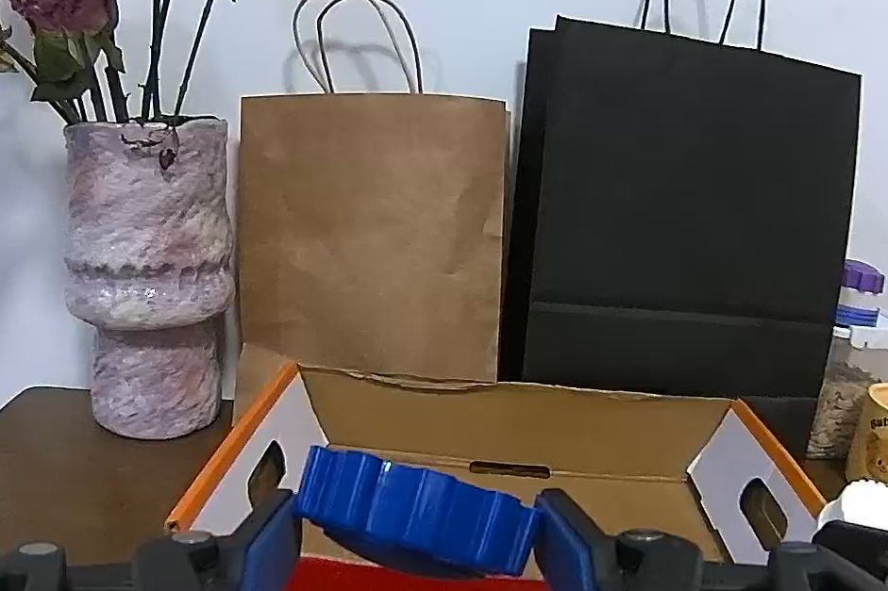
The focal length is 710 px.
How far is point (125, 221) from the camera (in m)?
0.457
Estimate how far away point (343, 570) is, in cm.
28.5
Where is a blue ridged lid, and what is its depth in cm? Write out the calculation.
Location: (374, 504)
Edge pixels: (299, 487), (529, 548)
Apparent size = sqrt((529 - 299)**2 + (548 - 487)**2) = 238 px
Real size ~ 4.7 cm
Distance = focal length * real size / apparent size = 710 * 4.7 / 238 = 14.0 cm
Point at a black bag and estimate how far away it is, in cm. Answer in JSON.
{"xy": [683, 194], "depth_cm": 47.5}
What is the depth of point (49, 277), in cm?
59.9
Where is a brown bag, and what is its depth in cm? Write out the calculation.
Location: (368, 237)
Edge pixels: (237, 174), (504, 186)
Apparent size = sqrt((504 - 237)**2 + (186 - 174)**2) = 267 px
Real size ~ 21.0 cm
Distance = focal length * real size / apparent size = 710 * 21.0 / 267 = 55.8 cm
